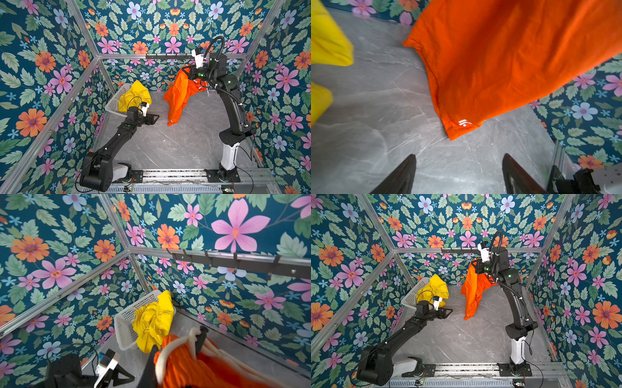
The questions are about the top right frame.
Query: How much distance separates the camera from the small white logo at pixel (464,123)? Give it in centimeters. Answer in a sentence.
Result: The small white logo at pixel (464,123) sits about 27.7 centimetres away.
Query: Could you tell me how far to the left or right the small white logo at pixel (464,123) is from the fingers? Give it in centimeters. Tell me briefly.
Result: Something like 1.2 centimetres to the right.
